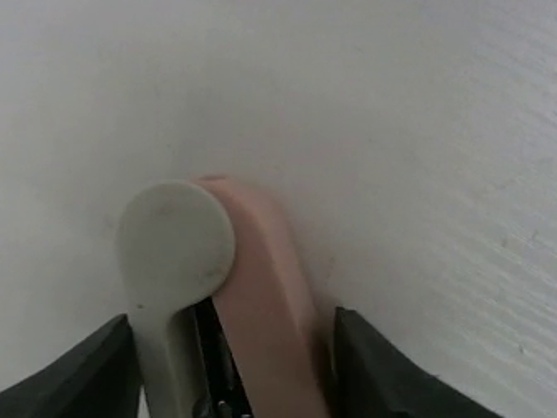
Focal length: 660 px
Work out how far point (199, 417) is from the camera's viewpoint.
Options: 25.9 centimetres | 13.5 centimetres | 7.0 centimetres
13.5 centimetres
Camera-to-point (513, 171) range?
Options: 47.3 centimetres | 20.5 centimetres | 13.5 centimetres | 31.2 centimetres
13.5 centimetres
how about point (82, 203), is it farther than 30 centimetres from the camera
Options: No | Yes
No
